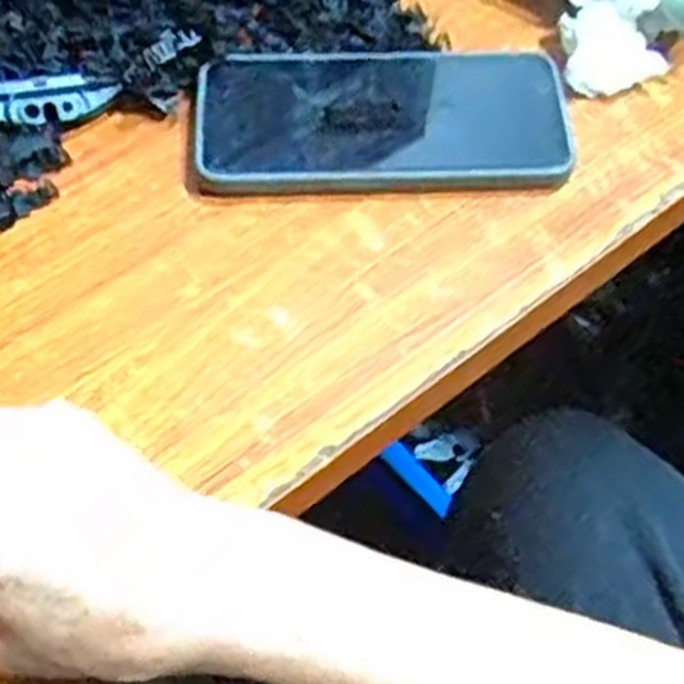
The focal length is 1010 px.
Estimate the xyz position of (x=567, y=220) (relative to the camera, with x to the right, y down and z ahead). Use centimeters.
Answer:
(9.6, -5.2, 44.2)

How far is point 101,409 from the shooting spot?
0.384 m

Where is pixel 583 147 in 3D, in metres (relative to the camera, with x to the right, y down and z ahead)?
(0.109, -0.088, 0.465)

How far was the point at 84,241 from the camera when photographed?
0.435 metres

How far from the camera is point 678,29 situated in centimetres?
48.0

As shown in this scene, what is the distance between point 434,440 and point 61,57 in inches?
18.92

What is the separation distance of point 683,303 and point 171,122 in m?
0.485

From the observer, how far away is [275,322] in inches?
16.02

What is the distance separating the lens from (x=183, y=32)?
0.469m

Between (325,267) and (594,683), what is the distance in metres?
0.191

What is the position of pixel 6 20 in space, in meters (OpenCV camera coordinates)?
(-0.158, -0.152, 0.476)

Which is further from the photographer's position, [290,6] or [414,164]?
[290,6]

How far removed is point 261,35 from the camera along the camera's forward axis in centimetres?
49.8

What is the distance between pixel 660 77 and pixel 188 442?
28.1cm

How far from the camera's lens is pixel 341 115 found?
1.503ft

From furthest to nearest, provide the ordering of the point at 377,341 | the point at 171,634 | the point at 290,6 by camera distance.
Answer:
the point at 290,6 > the point at 377,341 > the point at 171,634

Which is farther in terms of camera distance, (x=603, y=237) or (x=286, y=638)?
(x=603, y=237)

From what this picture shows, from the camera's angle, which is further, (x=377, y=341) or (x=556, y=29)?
(x=556, y=29)

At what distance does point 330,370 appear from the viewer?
399mm

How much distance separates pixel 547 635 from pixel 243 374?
14.7 centimetres

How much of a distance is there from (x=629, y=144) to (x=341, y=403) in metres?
0.189

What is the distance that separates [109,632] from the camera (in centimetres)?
29.3

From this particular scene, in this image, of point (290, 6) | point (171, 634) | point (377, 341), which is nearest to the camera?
point (171, 634)
